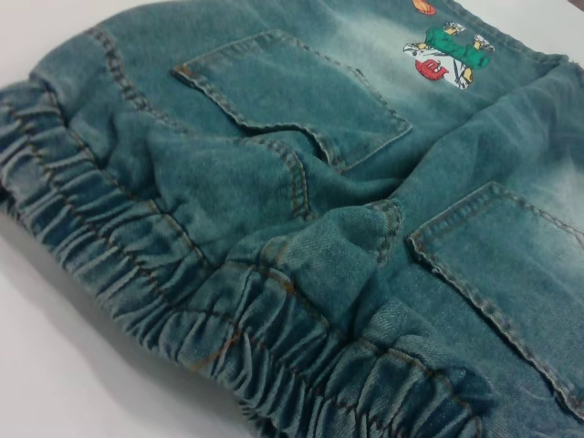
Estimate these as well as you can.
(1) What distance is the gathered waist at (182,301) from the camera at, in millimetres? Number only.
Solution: 226
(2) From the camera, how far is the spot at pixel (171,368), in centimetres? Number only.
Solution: 21.8
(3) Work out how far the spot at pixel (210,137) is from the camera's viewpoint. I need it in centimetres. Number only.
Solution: 29.3
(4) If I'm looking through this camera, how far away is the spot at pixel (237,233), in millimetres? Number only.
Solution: 252
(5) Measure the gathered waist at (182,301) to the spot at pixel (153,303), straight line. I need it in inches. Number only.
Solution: 0.5
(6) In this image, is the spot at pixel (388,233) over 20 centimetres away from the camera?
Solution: Yes.
